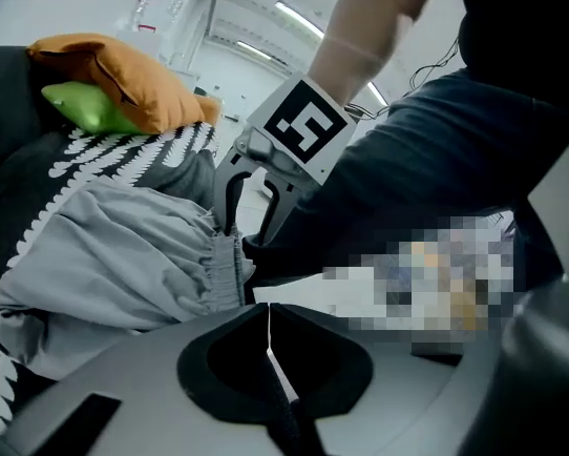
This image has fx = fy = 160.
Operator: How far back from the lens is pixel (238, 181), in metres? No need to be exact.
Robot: about 0.19 meters
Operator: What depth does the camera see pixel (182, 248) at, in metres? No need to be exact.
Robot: about 0.14 meters
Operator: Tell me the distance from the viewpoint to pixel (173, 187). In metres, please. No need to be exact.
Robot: about 0.23 meters
